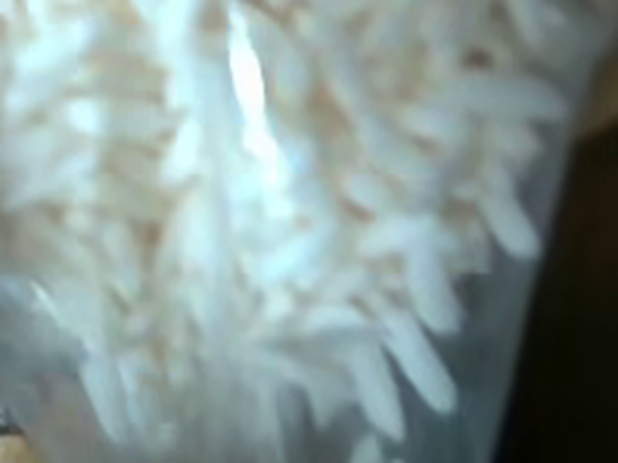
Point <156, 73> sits 5.7 centimetres from the camera.
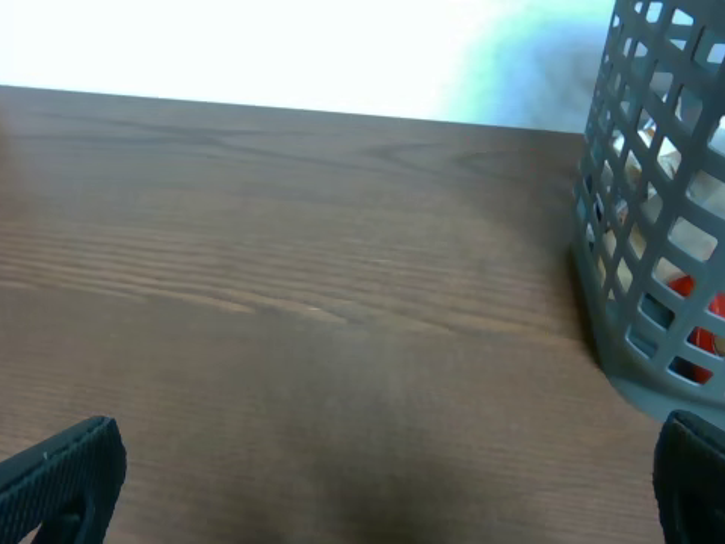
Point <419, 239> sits 40.9 centimetres from the camera.
